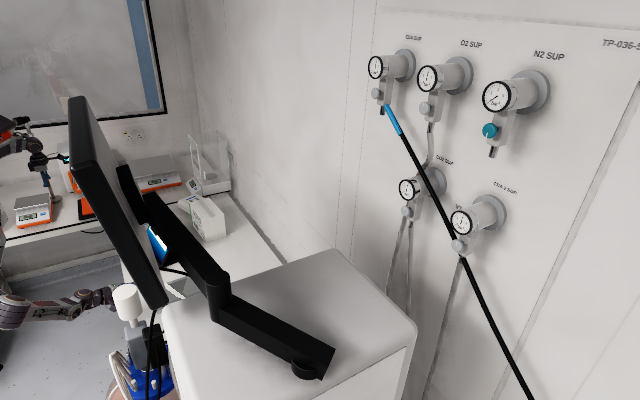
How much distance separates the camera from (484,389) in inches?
36.69

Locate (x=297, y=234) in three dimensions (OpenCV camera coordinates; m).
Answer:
(-0.110, 0.168, 1.757)

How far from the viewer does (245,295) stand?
731 millimetres

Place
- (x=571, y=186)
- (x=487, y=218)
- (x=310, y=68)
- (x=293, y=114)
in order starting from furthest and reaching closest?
(x=293, y=114), (x=310, y=68), (x=487, y=218), (x=571, y=186)

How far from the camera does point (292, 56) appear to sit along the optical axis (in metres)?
1.403

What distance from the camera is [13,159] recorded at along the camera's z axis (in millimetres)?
2444

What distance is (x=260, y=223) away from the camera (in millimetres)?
2207

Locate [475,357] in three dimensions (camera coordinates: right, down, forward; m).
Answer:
(0.403, 0.408, 0.934)

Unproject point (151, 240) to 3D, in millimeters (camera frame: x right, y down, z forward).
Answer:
(-888, 213, 1900)

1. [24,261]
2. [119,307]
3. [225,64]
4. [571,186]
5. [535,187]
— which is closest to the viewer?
[571,186]

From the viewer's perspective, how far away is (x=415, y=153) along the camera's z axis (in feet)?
3.123

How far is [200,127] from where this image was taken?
117.05 inches

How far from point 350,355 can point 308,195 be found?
0.987 metres

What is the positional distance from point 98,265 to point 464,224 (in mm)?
3236

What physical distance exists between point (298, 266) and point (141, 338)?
0.606 m

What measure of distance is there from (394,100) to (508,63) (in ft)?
1.071

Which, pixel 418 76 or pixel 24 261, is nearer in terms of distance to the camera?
pixel 418 76

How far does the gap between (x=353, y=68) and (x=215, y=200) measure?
5.162 feet

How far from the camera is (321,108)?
1308mm

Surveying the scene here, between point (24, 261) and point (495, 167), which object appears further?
point (24, 261)

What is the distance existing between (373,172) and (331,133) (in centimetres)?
25.6

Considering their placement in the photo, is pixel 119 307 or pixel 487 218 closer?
pixel 487 218

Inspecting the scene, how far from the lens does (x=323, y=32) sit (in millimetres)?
1191
